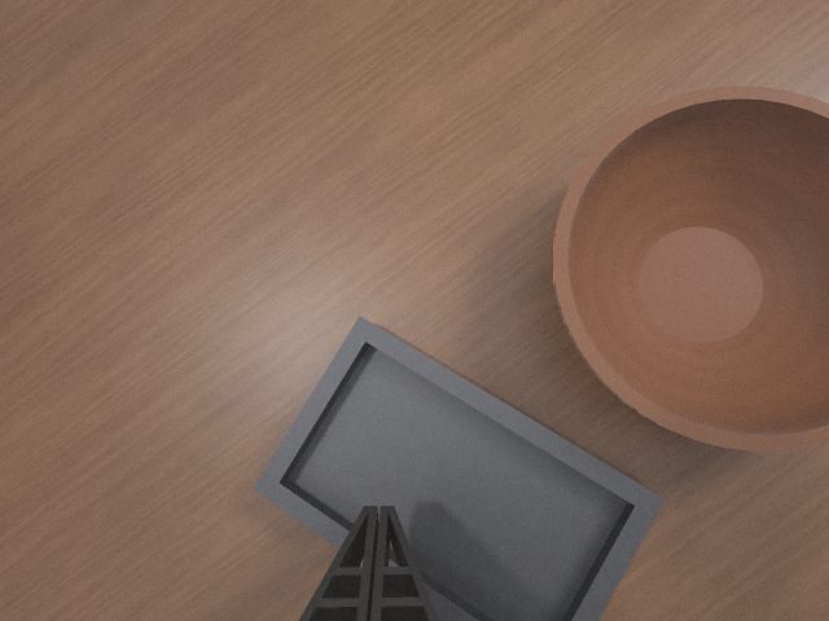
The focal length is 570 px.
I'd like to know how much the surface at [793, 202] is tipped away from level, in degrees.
40 deg
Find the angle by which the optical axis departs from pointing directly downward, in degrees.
12 deg
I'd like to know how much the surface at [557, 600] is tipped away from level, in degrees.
0 deg
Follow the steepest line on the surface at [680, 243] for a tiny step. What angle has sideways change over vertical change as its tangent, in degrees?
90 deg
